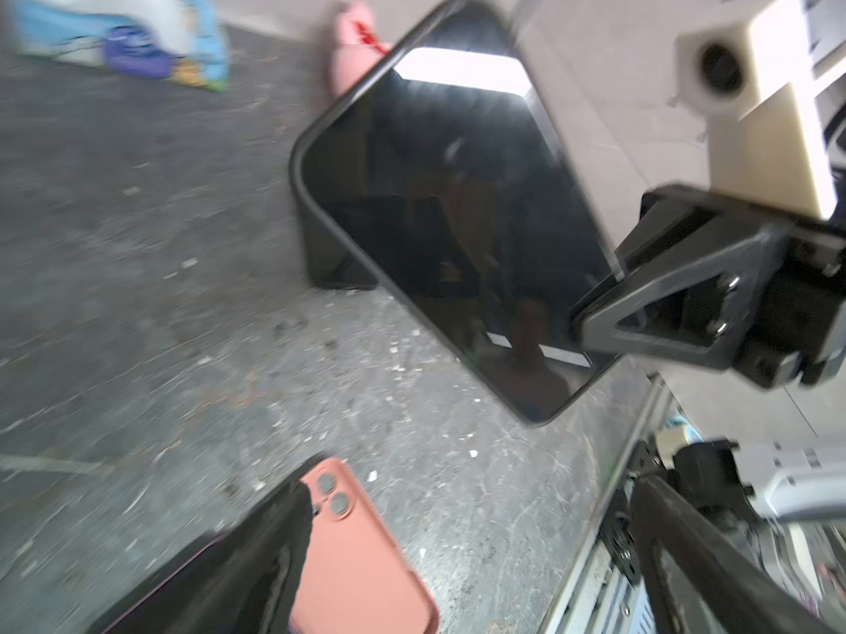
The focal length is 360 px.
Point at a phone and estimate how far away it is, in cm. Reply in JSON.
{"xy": [437, 190], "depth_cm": 11.2}
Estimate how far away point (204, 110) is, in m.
0.356
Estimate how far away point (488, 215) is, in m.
0.121
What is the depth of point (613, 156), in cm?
70.8
